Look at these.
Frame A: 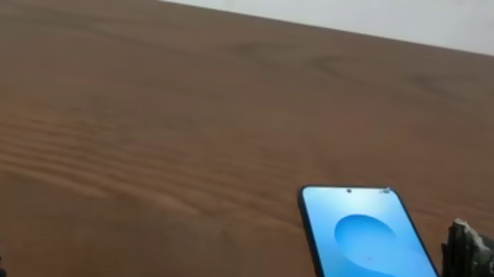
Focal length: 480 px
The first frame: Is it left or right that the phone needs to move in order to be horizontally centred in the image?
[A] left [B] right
[A]
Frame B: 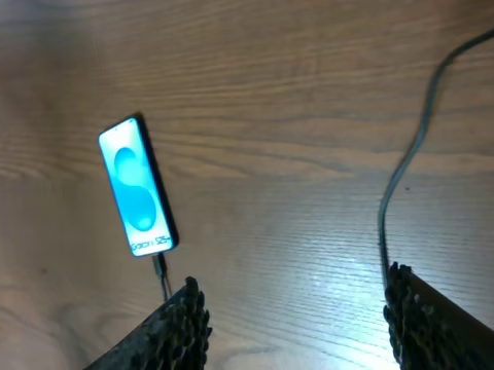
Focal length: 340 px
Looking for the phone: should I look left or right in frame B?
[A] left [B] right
[A]
